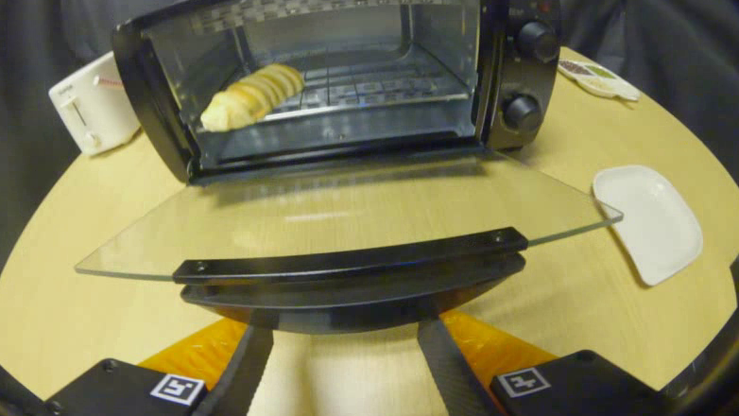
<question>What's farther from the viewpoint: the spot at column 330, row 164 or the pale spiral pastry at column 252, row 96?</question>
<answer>The spot at column 330, row 164.</answer>
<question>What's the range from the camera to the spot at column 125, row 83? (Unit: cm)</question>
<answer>15.7 cm.</answer>
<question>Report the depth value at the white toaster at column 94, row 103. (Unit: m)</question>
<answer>0.279 m.</answer>
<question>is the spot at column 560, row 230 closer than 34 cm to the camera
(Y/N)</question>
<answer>Y.</answer>
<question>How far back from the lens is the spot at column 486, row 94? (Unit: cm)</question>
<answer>20.9 cm.</answer>
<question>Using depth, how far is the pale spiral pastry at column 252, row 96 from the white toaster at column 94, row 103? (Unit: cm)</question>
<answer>32.0 cm.</answer>
